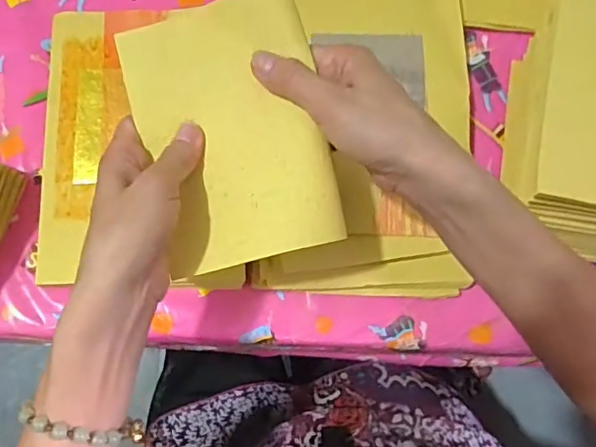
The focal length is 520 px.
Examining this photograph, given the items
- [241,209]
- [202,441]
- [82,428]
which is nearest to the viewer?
[82,428]

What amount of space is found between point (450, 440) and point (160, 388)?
1.011ft

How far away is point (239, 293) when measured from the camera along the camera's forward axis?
0.42m

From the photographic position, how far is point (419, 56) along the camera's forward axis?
441 millimetres

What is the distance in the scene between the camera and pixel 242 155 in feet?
1.03

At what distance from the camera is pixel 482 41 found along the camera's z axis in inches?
19.17

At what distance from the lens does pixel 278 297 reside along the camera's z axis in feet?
1.38

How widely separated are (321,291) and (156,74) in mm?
201

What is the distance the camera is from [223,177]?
0.32 m

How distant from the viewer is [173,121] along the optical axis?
323 mm

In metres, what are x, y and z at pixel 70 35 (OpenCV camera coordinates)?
(-0.195, -0.161, 0.427)

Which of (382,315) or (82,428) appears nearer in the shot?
(82,428)

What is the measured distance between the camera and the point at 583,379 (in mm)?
328

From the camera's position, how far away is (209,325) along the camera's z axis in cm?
41.1

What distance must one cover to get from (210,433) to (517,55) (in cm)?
46.1

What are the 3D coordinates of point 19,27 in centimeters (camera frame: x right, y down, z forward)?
(-25.1, -17.6, 44.6)

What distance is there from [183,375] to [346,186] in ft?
1.01

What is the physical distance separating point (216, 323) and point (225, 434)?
176 millimetres

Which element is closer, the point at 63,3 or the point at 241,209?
the point at 241,209

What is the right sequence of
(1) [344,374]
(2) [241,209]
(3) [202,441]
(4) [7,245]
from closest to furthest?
(2) [241,209]
(4) [7,245]
(3) [202,441]
(1) [344,374]

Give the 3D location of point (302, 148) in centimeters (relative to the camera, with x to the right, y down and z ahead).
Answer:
(0.1, -4.4, 31.1)

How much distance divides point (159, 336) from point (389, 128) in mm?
241

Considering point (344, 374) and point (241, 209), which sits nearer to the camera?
point (241, 209)
